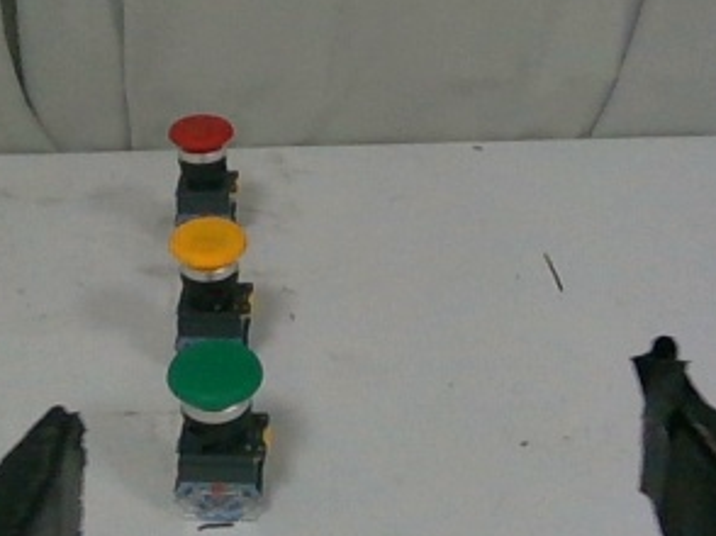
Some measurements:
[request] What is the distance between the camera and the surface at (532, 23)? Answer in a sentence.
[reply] From where the picture was taken, the surface at (532, 23) is about 648 mm away.
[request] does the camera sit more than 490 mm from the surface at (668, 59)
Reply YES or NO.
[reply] YES.
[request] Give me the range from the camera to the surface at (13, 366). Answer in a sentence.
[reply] The range from the camera to the surface at (13, 366) is 495 mm.
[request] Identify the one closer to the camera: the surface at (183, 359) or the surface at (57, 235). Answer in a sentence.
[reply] Measured from the camera, the closer of the surface at (183, 359) and the surface at (57, 235) is the surface at (183, 359).
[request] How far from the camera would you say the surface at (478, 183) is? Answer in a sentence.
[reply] Along the camera's viewing axis, the surface at (478, 183) is 664 mm out.
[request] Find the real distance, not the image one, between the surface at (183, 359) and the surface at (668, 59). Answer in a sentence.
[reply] Taking depth into account, the surface at (183, 359) and the surface at (668, 59) are 435 mm apart.
